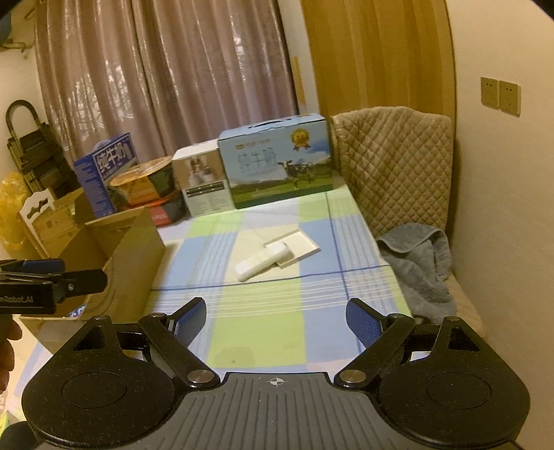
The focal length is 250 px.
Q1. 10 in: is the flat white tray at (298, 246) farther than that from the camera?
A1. Yes.

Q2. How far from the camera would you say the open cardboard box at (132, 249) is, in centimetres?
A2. Approximately 45.8 cm.

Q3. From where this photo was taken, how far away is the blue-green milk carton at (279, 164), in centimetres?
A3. Looks like 64.0 cm.

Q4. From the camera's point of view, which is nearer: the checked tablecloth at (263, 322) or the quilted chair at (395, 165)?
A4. The closer one is the checked tablecloth.

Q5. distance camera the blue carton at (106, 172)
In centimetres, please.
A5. 62.1 cm.

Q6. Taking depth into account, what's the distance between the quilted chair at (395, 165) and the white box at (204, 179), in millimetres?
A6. Roughly 569 mm in a straight line.

